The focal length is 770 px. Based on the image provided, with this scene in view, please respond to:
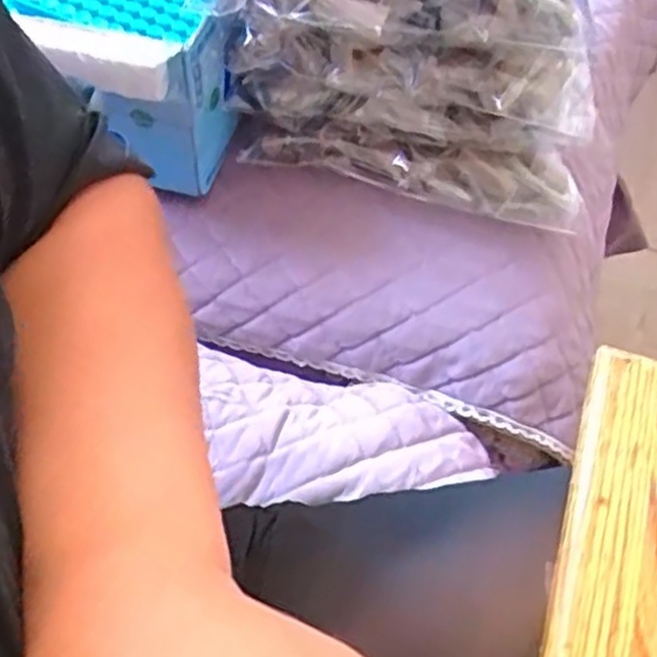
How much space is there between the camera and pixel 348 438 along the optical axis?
52.6 cm

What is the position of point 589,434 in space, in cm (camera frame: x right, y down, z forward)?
(12.5, 5.1, 37.6)

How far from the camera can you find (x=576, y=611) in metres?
0.322

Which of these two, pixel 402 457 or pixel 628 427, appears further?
pixel 402 457

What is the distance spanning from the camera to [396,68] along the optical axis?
20.48 inches

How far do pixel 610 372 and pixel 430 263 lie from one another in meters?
0.203

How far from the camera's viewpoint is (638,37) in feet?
2.980

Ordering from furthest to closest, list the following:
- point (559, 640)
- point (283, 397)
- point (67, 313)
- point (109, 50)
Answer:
point (283, 397)
point (109, 50)
point (559, 640)
point (67, 313)

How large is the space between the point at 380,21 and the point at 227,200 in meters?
0.183

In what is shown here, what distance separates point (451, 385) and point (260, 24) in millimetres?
292

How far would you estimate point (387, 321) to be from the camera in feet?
1.871

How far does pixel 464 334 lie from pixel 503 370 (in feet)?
0.132

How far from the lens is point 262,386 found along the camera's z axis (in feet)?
1.840

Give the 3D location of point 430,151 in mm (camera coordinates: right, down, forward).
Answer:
(77, -134, 571)

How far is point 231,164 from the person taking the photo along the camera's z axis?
23.19 inches

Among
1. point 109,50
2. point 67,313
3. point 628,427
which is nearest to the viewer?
point 67,313

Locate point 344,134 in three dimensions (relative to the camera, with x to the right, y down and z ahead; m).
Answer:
(0.012, -0.144, 0.564)

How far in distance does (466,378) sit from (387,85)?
0.220 metres

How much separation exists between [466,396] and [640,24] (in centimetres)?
59.7

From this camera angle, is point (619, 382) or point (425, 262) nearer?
point (619, 382)

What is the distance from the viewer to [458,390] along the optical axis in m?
0.577

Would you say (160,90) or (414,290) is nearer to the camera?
(160,90)

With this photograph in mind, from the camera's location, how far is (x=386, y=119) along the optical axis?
55.5 cm
